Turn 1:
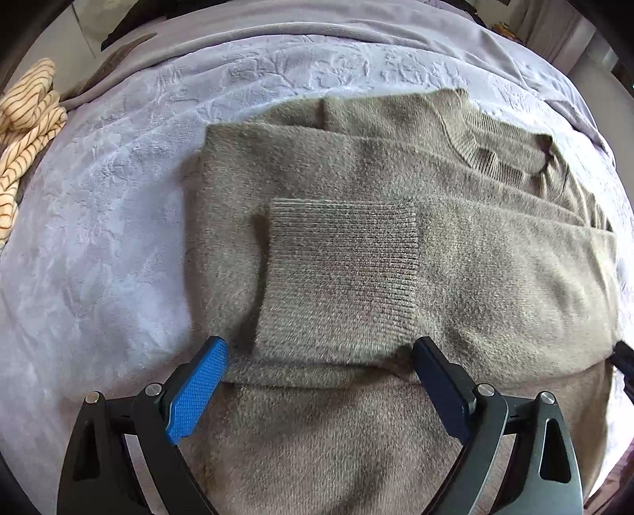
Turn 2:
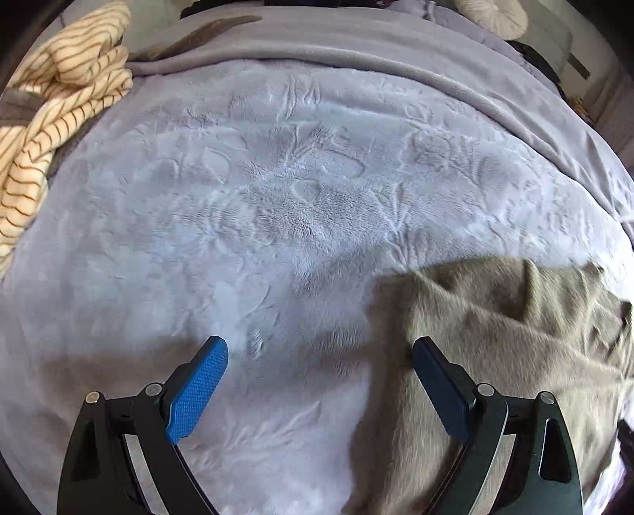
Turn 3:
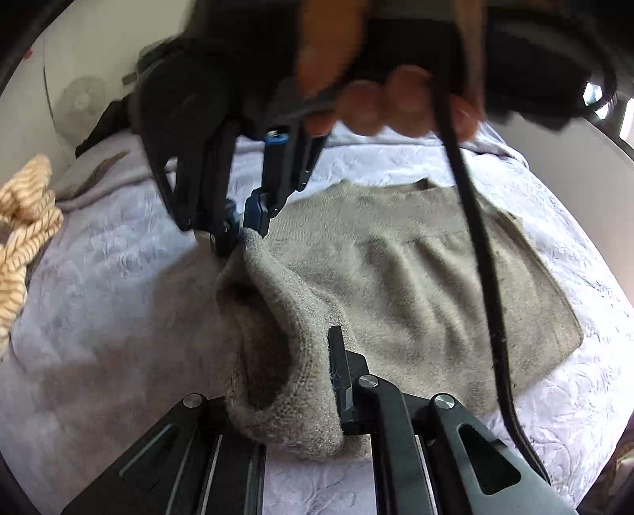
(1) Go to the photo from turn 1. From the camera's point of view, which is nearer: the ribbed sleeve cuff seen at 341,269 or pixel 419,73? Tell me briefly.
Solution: That would be the ribbed sleeve cuff seen at 341,269.
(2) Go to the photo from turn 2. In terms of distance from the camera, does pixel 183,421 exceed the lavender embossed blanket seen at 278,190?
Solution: no
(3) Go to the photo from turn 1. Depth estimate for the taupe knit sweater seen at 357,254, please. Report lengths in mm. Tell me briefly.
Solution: Roughly 111 mm.
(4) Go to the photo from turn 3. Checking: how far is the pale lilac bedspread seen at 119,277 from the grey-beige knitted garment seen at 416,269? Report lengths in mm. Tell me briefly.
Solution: It's about 349 mm.
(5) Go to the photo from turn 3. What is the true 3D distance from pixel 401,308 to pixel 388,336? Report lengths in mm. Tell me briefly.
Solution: Best guess: 28 mm.
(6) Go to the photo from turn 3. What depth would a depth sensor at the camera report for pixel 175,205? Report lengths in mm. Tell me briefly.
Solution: Somewhere near 98 mm.
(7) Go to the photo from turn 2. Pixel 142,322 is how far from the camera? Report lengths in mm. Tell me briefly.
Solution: I'd say 115 mm.
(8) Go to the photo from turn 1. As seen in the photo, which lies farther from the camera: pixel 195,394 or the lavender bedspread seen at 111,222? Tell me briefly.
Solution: The lavender bedspread seen at 111,222 is the more distant one.
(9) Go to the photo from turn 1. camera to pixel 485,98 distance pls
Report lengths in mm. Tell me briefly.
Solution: Pixel 485,98 sits about 166 mm away.
